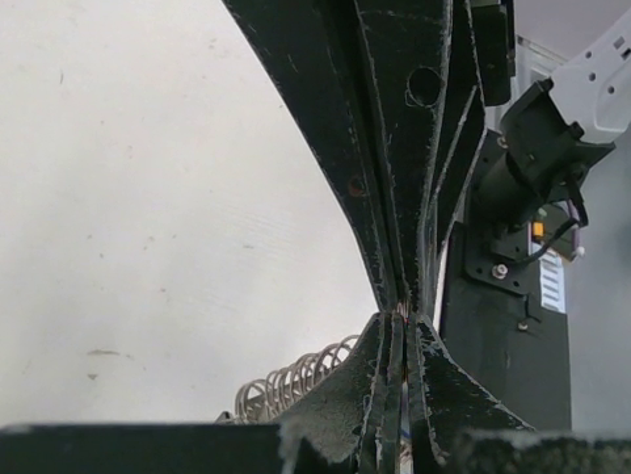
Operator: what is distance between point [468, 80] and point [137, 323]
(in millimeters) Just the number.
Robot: 310
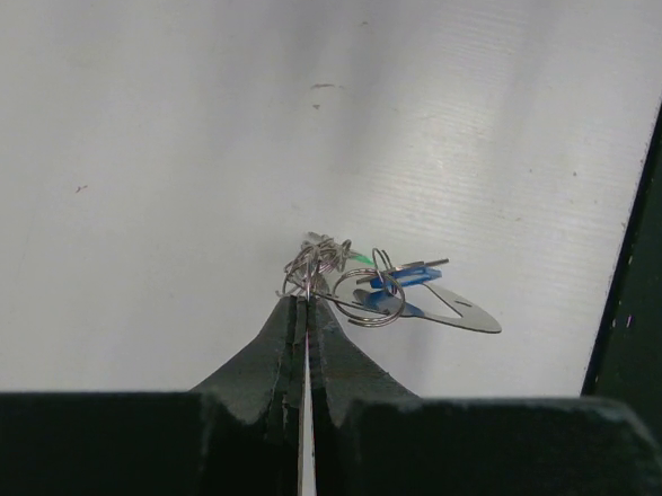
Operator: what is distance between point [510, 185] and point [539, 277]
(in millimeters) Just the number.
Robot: 68
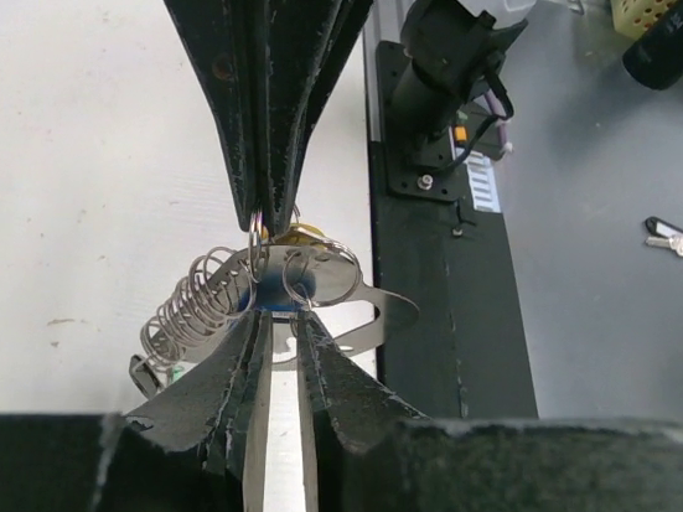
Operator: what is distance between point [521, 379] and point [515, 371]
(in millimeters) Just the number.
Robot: 8
